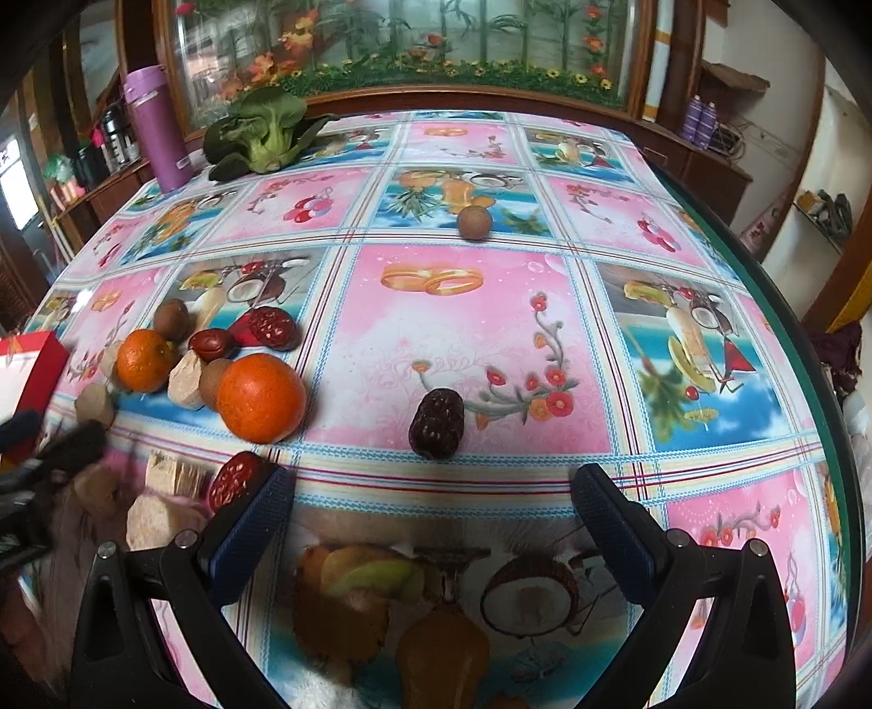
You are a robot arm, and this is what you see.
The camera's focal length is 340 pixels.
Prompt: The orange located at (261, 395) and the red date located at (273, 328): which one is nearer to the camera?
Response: orange

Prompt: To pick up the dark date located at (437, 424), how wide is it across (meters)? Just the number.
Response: 0.018

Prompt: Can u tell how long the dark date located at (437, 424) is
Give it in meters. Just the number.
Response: 0.025

